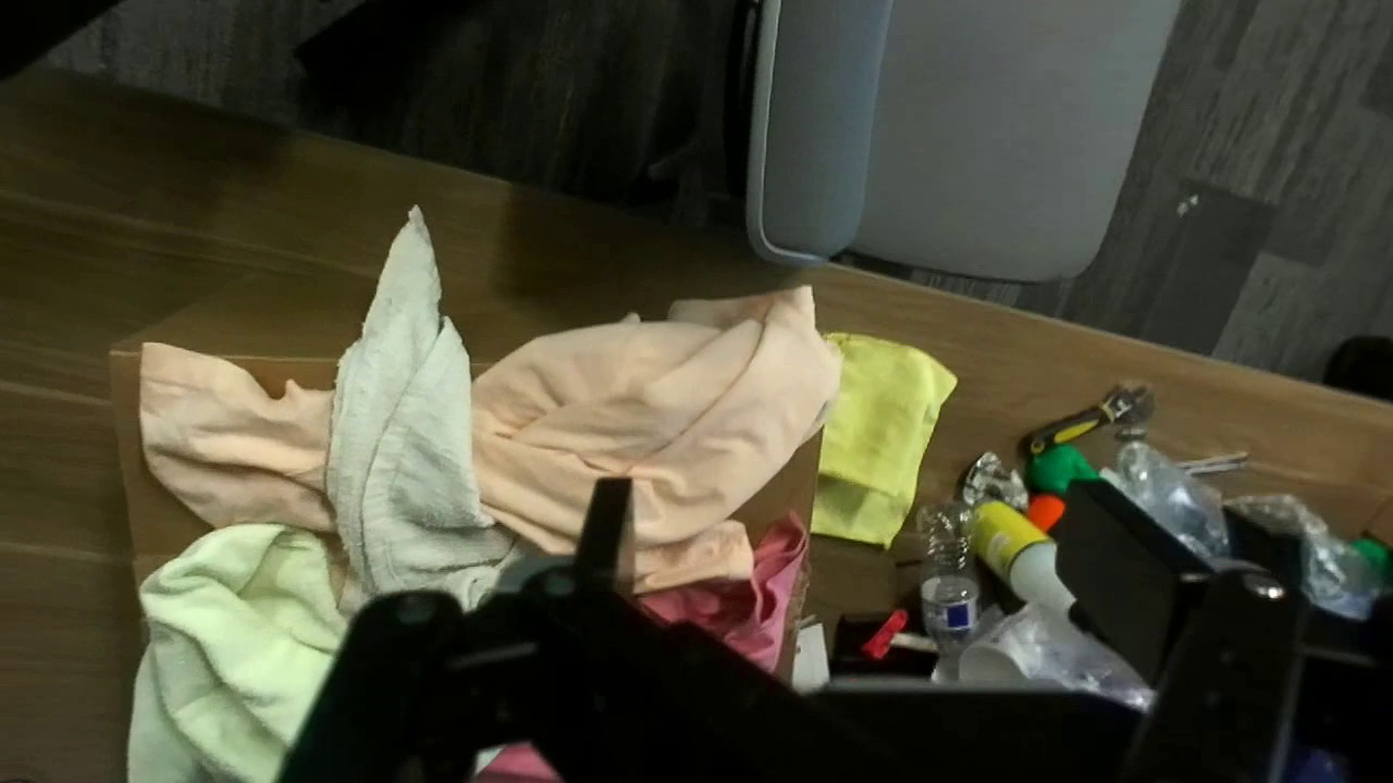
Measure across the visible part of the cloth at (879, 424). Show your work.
Real span ≈ 22.6 cm
Edge pixels: (857, 539), (895, 344)
Span in the image = √((895 − 857)² + (539 − 344)²) = 199 px
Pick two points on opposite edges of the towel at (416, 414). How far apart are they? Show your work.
Real span ≈ 8.3 cm
Edge pixels: (331, 438), (470, 400)
Span in the image = √((470 − 331)² + (438 − 400)²) = 144 px
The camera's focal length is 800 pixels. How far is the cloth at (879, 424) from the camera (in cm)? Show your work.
Depth = focal length × real span / span in the image = 800 × 22.6 / 199 = 90.9 cm
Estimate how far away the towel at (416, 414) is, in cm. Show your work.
Depth = focal length × real span / span in the image = 800 × 8.3 / 144 = 46.1 cm
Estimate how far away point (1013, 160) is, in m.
0.97
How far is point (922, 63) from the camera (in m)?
0.91
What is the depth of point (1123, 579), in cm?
13.6
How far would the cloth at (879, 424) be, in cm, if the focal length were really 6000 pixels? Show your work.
Depth = focal length × real span / span in the image = 6000 × 22.6 / 199 = 681.4 cm
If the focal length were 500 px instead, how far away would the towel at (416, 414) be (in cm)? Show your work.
Depth = focal length × real span / span in the image = 500 × 8.3 / 144 = 28.8 cm
